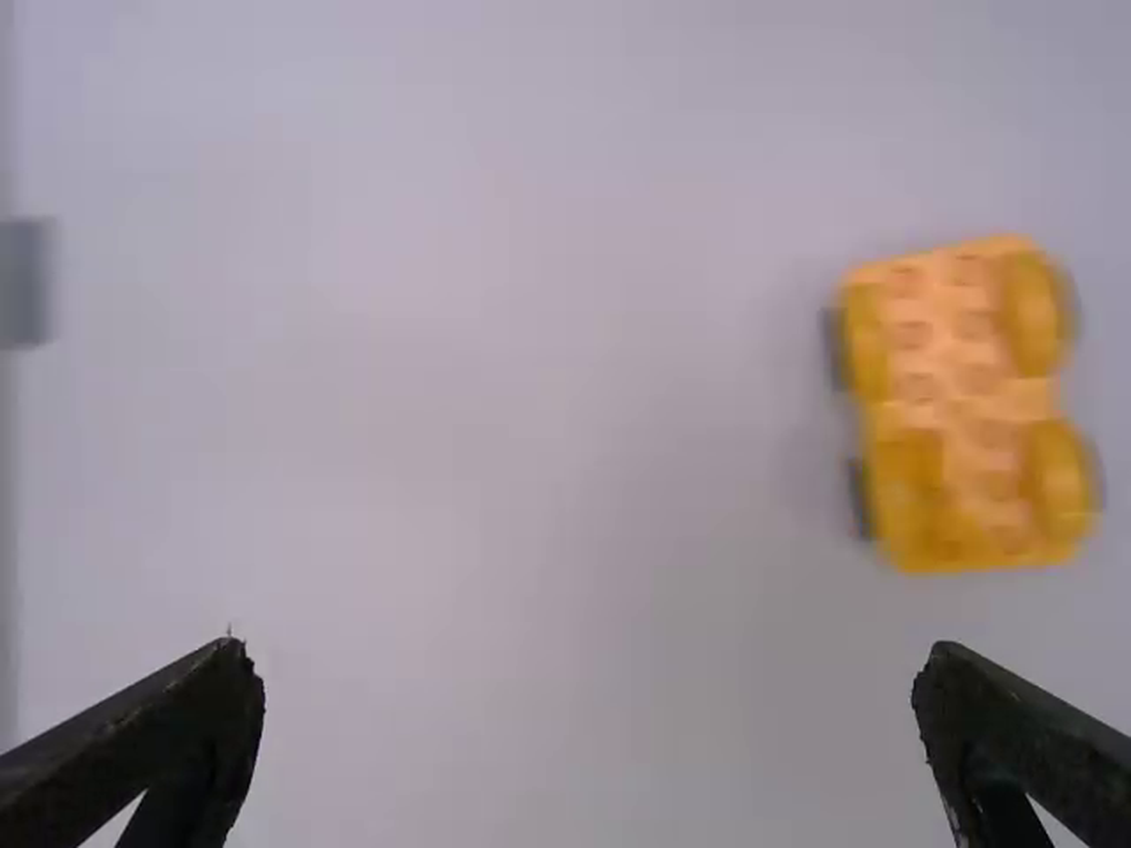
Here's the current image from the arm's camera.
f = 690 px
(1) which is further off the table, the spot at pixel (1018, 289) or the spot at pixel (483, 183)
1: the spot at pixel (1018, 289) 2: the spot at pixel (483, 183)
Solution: 1: the spot at pixel (1018, 289)
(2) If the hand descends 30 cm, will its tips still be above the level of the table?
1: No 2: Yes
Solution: 1: No
